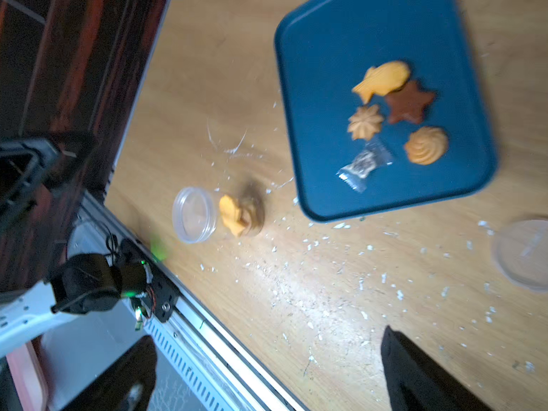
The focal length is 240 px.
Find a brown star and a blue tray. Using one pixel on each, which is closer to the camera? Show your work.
Brown star: at (408, 101), depth ≈ 27.8 cm
Blue tray: at (337, 37), depth ≈ 33.7 cm
Depths: 27.8 < 33.7
Closer: brown star
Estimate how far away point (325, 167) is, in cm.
33.4
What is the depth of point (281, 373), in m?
0.353
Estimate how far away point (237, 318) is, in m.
0.394
